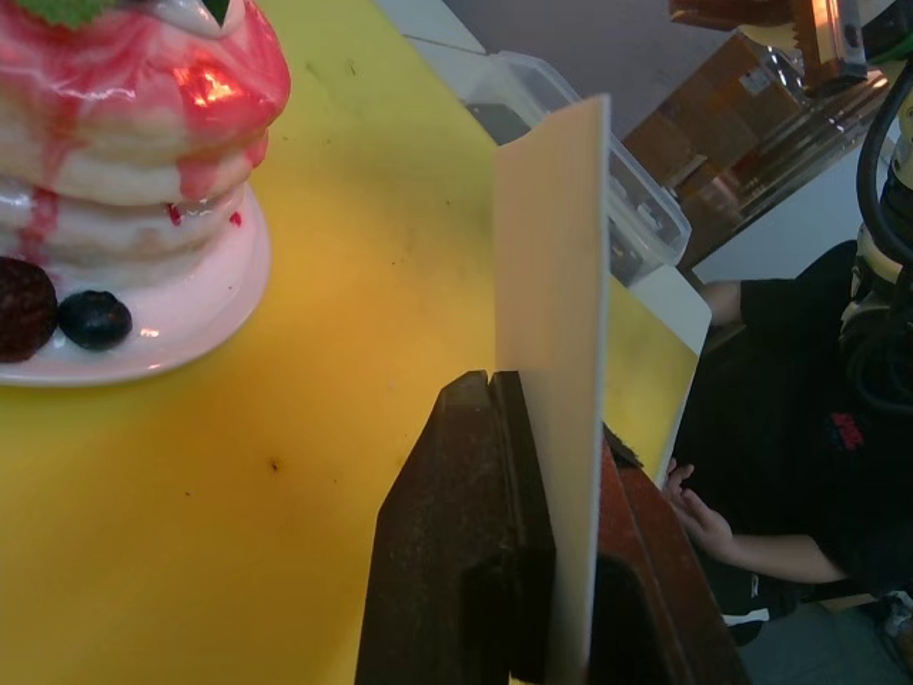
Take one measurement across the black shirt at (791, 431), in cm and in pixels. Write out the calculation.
True size ≈ 45.7 cm
Edge pixels: (743, 282), (833, 561)
Size in the image = √((833 - 743)² + (561 - 282)²) = 293 px
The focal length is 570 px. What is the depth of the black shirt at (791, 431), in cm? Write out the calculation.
Distance from the camera = focal length × true size / size in the image = 570 × 45.7 / 293 = 88.9 cm
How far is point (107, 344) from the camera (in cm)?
12.3
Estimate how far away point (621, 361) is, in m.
0.33
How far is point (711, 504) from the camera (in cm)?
93.6
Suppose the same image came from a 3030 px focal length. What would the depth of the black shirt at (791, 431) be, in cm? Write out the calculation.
Distance from the camera = focal length × true size / size in the image = 3030 × 45.7 / 293 = 472.6 cm
